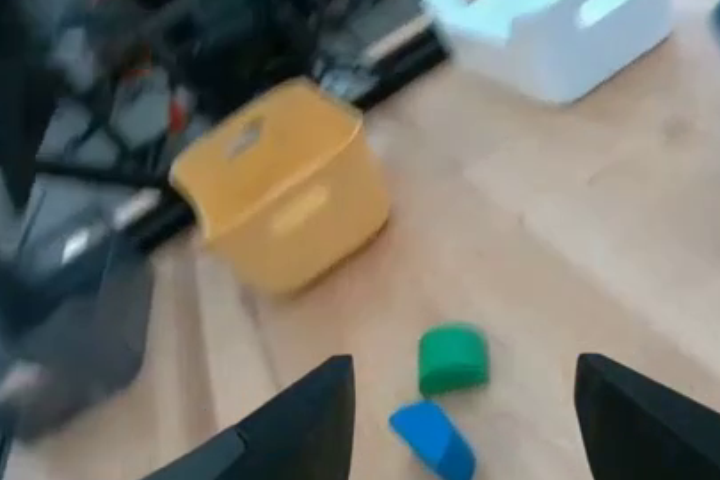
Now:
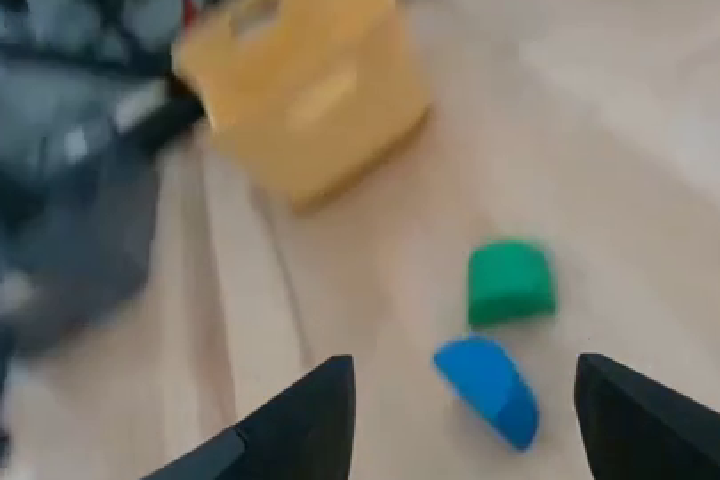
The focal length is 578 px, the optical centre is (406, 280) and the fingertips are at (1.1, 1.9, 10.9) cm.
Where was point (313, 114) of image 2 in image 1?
[293, 222]
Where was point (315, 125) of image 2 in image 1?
[295, 231]
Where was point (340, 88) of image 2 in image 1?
[316, 200]
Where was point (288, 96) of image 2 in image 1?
[272, 207]
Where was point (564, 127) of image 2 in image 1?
[497, 231]
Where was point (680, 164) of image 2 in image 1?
[586, 262]
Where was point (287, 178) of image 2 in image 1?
[270, 277]
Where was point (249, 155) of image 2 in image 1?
[238, 257]
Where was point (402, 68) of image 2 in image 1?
[367, 183]
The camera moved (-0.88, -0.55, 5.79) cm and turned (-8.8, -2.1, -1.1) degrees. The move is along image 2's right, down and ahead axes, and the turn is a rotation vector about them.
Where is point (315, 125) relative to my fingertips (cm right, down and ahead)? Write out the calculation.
Same point in image 1: (295, 231)
Lens distortion: small, but the shift is too small to rely on once the turn is undone
Depth ~ 32.4 cm
Right of the camera = (x - centre x) * depth / focal length = (315 - 406) * 32.4 / 578 = -5.1 cm
Down from the camera = (y - centre y) * depth / focal length = (125 - 280) * 32.4 / 578 = -8.7 cm
From the fingertips = (right, down, depth) - fingertips = (-5.1, -8.7, 32.4) - (1.1, 1.9, 10.9) = (-6.2, -10.6, 21.5) cm
If I closed now, would that point be between the fingertips? no
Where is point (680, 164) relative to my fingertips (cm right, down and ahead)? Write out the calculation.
Same point in image 1: (586, 262)
Lens distortion: small
Without the rotation = (586, 262) rotated by (8.8, 2.1, 1.1) degrees = (614, 175)
Disparity in x = 614 - 680 = -66 px
Pixels from centre = 614 - 406 = 208 px
Depth = (focal length * move right - pixels from centre * move ahead) / disparity = (578 * (-0.88) - 208 * 5.79) / (-66) = (-508.64 - 1204.32) / (-66) = -1712.96 / (-66) = 26.0 cm
Right of the camera = (x - centre x) * depth / focal length = (680 - 406) * 26.0 / 578 = 12.3 cm
Down from the camera = (y - centre y) * depth / focal length = (164 - 280) * 26.0 / 578 = -5.2 cm
From the fingertips = (right, down, depth) - fingertips = (12.3, -5.2, 26.0) - (1.1, 1.9, 10.9) = (11.2, -7.1, 15.1) cm
If I closed now, would that point be between the fingertips? no
